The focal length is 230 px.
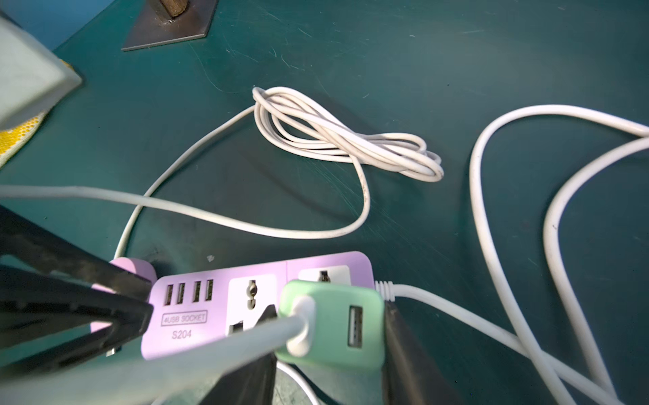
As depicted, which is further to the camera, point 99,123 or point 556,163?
point 99,123

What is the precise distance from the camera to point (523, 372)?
0.136 m

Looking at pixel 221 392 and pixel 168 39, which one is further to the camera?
pixel 168 39

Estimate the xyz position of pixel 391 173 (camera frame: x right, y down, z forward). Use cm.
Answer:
(5.8, -1.3, 19.8)

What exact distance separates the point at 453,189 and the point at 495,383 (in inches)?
4.69

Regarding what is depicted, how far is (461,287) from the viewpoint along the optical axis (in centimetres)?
15.8

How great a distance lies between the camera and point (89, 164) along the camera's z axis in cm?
27.1

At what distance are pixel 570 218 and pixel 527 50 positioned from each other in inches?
6.22

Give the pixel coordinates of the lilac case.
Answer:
(131, 268)

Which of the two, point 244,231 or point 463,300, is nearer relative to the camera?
point 463,300

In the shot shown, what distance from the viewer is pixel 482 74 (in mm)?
220

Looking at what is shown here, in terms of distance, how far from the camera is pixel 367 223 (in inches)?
7.33

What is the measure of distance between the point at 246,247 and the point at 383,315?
5.59 inches

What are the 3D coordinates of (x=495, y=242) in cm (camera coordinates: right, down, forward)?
(12.3, 3.6, 16.5)

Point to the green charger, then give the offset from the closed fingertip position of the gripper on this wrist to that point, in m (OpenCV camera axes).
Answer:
(333, 325), offset (0.003, -0.004, -0.012)

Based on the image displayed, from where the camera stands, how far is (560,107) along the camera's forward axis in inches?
7.38

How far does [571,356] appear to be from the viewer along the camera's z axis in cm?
13.5

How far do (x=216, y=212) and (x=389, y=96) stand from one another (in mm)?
200

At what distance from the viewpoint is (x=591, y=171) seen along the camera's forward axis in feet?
0.538
